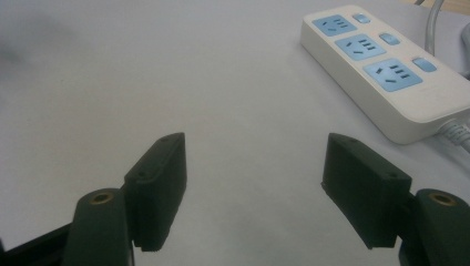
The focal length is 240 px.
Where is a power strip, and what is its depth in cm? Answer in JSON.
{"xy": [408, 91], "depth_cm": 18.4}
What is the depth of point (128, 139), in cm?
21.3
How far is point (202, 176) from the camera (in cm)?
18.5
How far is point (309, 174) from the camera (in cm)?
18.1
